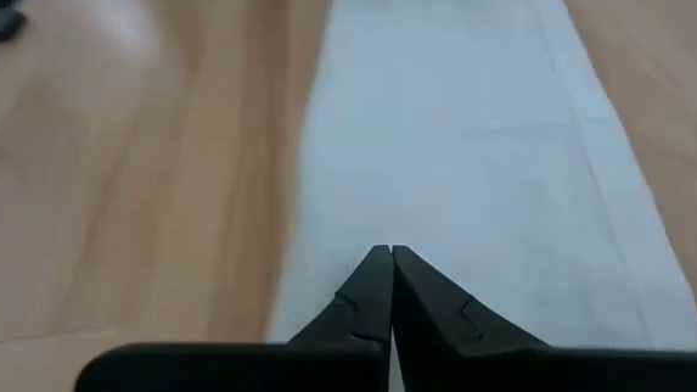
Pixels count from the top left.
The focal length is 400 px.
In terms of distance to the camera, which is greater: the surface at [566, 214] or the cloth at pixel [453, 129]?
the cloth at pixel [453, 129]
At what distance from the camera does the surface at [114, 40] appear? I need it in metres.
about 0.240 m
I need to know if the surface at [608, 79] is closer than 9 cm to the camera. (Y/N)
N
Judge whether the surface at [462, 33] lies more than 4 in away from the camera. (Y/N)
Y
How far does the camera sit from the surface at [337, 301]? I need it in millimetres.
about 71 mm
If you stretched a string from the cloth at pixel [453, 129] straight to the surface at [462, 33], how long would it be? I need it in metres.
about 0.071 m
